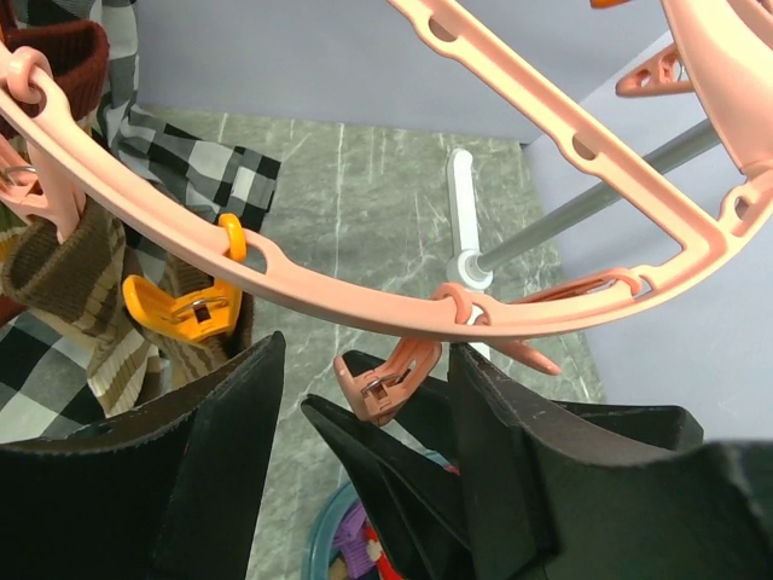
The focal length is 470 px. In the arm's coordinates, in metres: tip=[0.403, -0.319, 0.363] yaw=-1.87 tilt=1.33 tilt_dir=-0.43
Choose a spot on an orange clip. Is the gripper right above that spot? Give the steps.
Orange clip: pixel (377, 393)
Spot straight below the gripper: (366, 349)
Gap right in the picture: about 0.013 m
Gap up in the picture: about -0.009 m
Picture right, in the arm's axes = (cos(yaw), sin(yaw)) = (cos(-1.87), sin(-1.87)) = (-0.295, -0.956)
Picture up, in the arm's axes = (-sin(yaw), cos(yaw)) = (0.956, -0.295)
Move = gap right * picture right + gap up * picture up = 0.013 * (-0.295, -0.956) + (-0.009) * (0.956, -0.295) = (-0.012, -0.010) m
Goal = tip + move = (0.403, -0.319) + (-0.012, -0.010) = (0.391, -0.329) m
Distance to move = sqrt((-0.012)^2 + (-0.010)^2) = 0.016 m
Lined up (within 0.02 m)? 0.016 < 0.02, so yes
